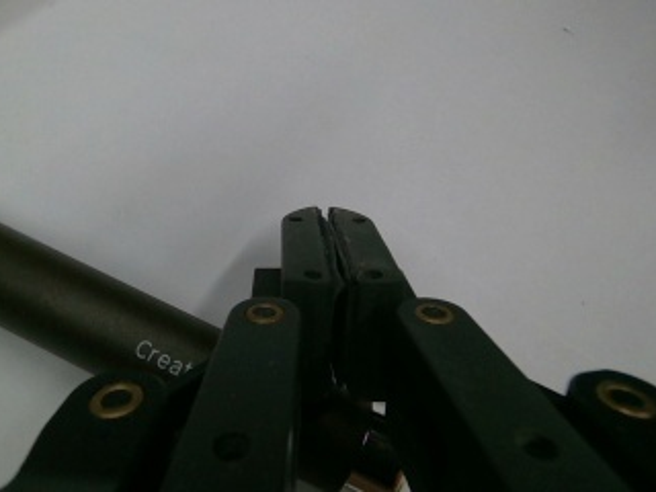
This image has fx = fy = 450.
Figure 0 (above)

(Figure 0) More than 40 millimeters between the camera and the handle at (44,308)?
Yes
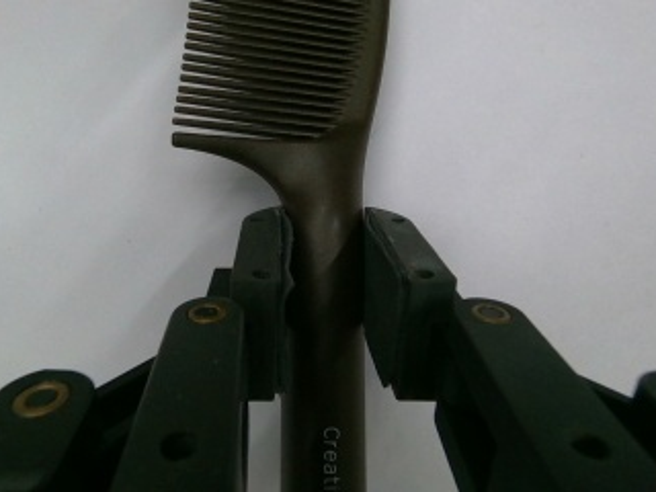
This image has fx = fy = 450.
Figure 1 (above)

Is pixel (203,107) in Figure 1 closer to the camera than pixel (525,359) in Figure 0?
Yes
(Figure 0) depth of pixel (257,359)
~60 millimeters
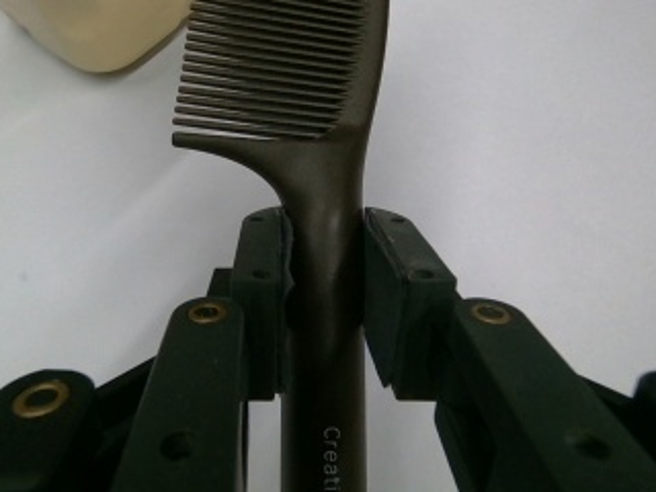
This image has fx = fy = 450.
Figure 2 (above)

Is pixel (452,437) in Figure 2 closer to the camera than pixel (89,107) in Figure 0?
Yes
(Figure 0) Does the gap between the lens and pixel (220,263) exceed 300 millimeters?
No
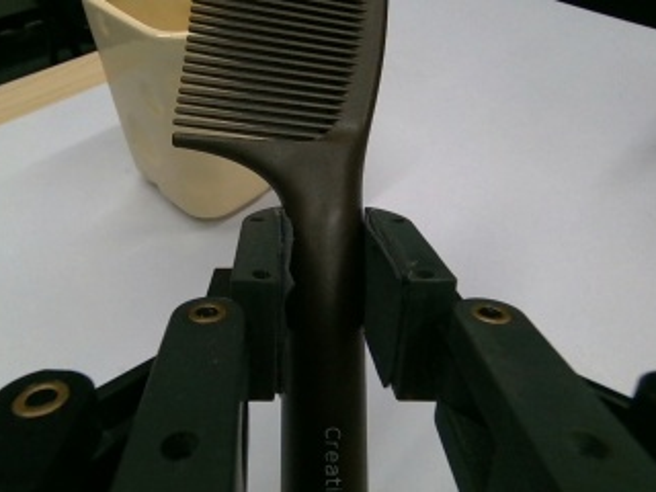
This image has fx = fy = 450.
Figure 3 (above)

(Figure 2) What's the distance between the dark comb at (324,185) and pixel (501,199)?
~111 millimeters
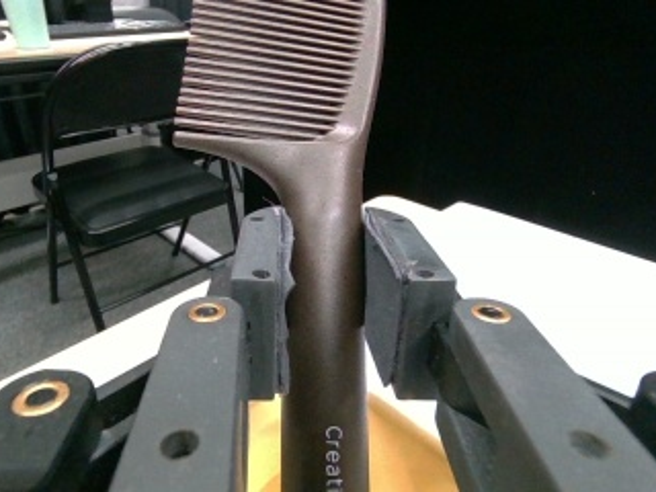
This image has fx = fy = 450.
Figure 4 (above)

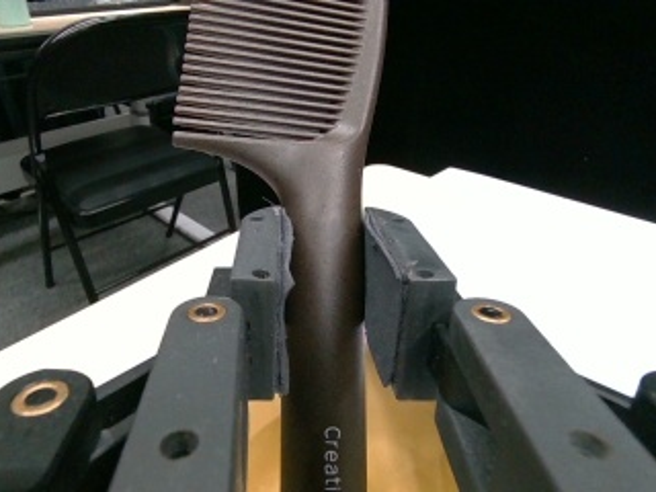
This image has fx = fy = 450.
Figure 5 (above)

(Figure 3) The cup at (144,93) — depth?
~196 millimeters
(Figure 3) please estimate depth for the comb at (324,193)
~103 millimeters
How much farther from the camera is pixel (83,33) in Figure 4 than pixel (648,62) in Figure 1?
942 millimeters
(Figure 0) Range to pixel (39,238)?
~101 millimeters
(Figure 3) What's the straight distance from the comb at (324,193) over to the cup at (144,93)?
~138 millimeters
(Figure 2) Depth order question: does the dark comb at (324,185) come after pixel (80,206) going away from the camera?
No
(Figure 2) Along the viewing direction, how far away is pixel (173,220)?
~167 millimeters
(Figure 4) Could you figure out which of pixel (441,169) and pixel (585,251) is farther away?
Pixel (441,169)
